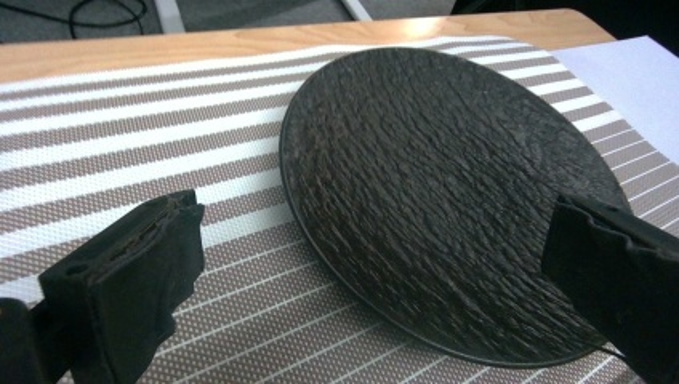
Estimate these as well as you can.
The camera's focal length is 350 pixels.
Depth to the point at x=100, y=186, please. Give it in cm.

The depth is 16 centimetres.

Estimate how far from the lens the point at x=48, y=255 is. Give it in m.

Close to 0.14 metres.

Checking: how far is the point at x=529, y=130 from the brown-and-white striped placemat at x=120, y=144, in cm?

Approximately 25 centimetres.

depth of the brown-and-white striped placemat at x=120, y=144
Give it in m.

About 0.18 metres from the camera.

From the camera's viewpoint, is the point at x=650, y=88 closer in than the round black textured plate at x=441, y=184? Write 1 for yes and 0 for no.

0

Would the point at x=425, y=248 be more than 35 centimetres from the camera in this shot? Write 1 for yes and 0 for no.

0

